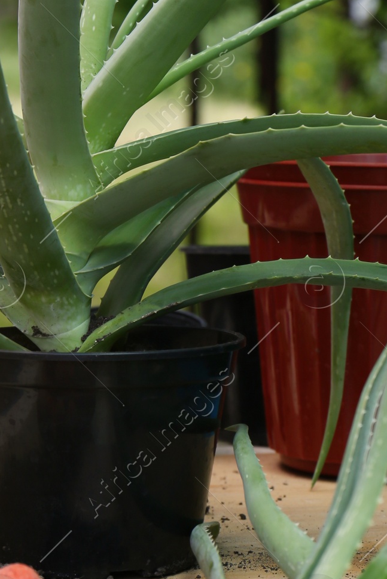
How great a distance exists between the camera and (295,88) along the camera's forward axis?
420cm

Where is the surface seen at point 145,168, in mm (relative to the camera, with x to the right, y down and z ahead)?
(-32, -79, 773)

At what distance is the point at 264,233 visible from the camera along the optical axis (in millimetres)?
1006

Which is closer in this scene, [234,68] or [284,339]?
[284,339]

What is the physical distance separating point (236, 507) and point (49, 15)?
44 centimetres

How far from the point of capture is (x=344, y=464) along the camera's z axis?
60cm

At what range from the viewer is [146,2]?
908mm

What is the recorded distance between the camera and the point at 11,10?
741cm

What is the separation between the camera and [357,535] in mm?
551

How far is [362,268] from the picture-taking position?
2.48ft

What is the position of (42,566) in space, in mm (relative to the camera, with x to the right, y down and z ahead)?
(-94, 171, 767)

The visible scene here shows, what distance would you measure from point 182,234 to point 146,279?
38 mm

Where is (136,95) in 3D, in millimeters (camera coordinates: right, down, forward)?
(-38, -130, 789)

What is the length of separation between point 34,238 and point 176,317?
7.4 inches

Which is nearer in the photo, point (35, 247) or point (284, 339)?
point (35, 247)

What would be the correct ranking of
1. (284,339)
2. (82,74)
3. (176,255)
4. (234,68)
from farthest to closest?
(234,68)
(176,255)
(284,339)
(82,74)

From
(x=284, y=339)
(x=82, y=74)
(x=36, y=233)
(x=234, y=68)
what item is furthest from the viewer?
(x=234, y=68)

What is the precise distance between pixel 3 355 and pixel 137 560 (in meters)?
0.16

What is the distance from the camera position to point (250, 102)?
19.1 ft

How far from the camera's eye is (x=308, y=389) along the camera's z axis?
99cm

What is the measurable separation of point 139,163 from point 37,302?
116mm

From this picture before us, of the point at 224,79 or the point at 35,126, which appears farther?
the point at 224,79

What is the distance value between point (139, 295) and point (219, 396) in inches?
3.3
